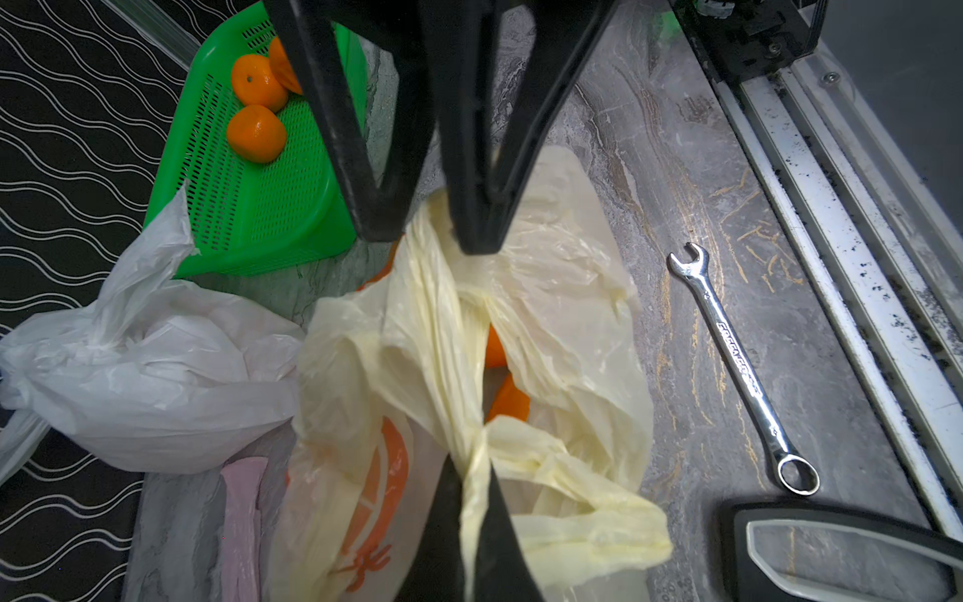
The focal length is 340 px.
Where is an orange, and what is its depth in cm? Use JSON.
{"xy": [256, 84], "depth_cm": 49.5}
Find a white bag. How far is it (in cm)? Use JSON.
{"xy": [158, 372], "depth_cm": 25.0}
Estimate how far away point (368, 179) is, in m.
0.099
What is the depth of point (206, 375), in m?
0.270
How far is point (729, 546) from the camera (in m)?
0.221
